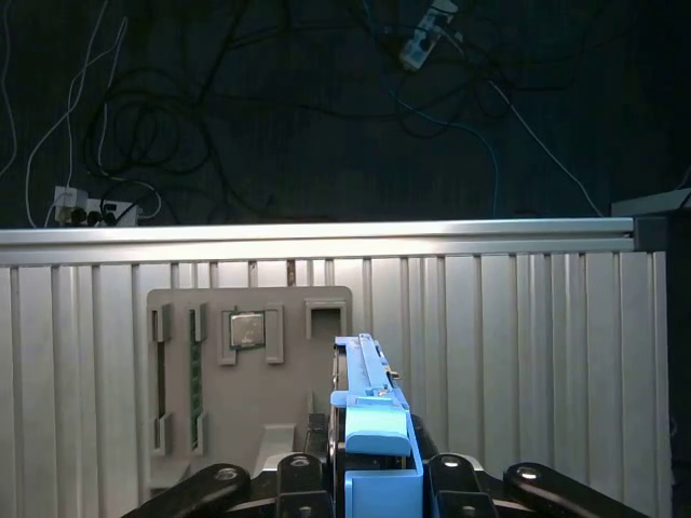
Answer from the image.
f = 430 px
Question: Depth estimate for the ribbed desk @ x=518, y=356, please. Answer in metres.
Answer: 0.461 metres

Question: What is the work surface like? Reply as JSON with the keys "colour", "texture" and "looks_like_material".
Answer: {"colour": "silver", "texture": "ribbed", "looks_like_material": "metal"}

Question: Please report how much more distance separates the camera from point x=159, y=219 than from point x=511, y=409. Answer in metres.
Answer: 0.781 metres

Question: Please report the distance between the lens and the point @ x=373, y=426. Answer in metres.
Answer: 0.114 metres

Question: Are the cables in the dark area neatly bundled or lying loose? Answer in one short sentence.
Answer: The cables are lying loose and tangled.

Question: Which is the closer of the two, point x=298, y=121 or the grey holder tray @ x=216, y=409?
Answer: The grey holder tray @ x=216, y=409

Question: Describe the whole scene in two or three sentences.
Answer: A black and bright blue gripper reaches in from the bottom of the view over a ribbed, silvery metal surface. A grey holder with slots and raised clips sits on the surface to the left of the gripper, with a small squarish metallic piece in it. Beyond the surface's edge is a dark area with loose cables and white power strips.

